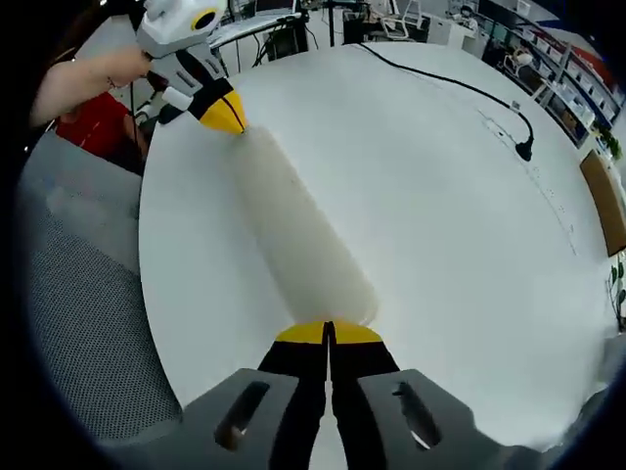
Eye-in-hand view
Q1. What distance is the point at (409, 314) from the camera at (m)? Format: JSON
A1. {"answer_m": 0.149}

Q2. Compare the depth of the point at (270, 211) and the point at (442, 260); which is closer to the camera? Format: JSON
A2. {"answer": "point at (442, 260)"}

Q3. How far into the scene is the point at (377, 205), counting from the camera (m)? Format: JSON
A3. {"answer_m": 0.192}

Q4. How far off is the point at (181, 87) from whoever took this picture (m)? Format: JSON
A4. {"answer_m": 0.120}

Q5. Depth estimate for the point at (198, 91), please. (in m) Format: JSON
A5. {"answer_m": 0.137}

Q6. depth of the point at (462, 370)
(in m) Format: JSON
A6. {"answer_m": 0.120}

Q7. how far away is the point at (462, 370) from the point at (270, 211)
(in m) Format: JSON
A7. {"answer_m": 0.238}

